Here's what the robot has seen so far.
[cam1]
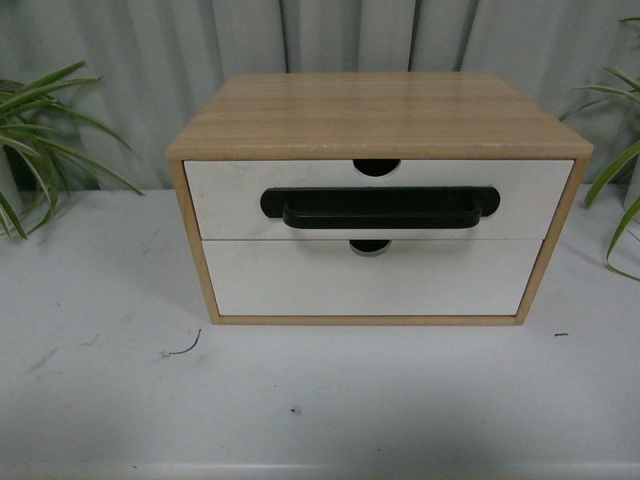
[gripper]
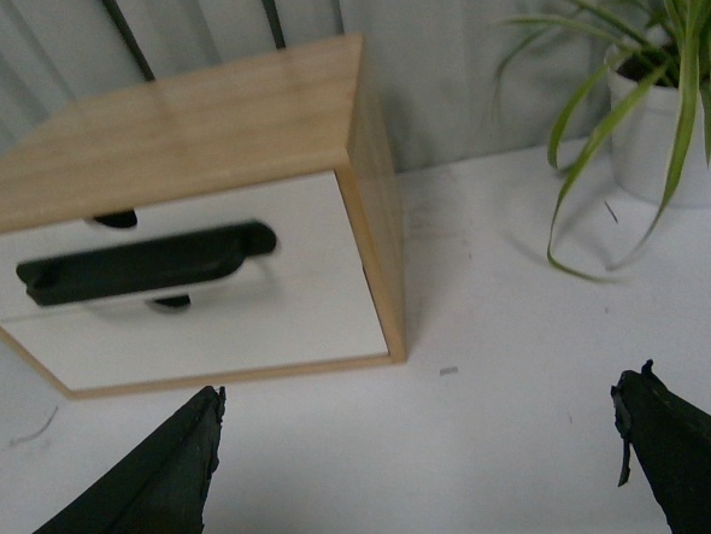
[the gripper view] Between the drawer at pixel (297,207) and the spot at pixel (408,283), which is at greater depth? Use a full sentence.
Of the pair the drawer at pixel (297,207) and the spot at pixel (408,283), the one farther out is the spot at pixel (408,283).
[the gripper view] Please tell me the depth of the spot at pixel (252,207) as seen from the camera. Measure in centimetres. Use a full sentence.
Along the camera's viewing axis, the spot at pixel (252,207) is 31.7 centimetres out.
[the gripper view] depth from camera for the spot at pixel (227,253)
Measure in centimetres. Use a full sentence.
From the lens, the spot at pixel (227,253) is about 31.4 centimetres away.
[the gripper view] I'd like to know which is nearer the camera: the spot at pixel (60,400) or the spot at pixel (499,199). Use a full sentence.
In the comparison between the spot at pixel (60,400) and the spot at pixel (499,199), the closer to the camera is the spot at pixel (60,400).
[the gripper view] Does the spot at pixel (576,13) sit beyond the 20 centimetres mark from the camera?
Yes
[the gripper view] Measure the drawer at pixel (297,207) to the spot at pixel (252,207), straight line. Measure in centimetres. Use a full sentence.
The actual distance between the drawer at pixel (297,207) and the spot at pixel (252,207) is close to 3.0 centimetres.
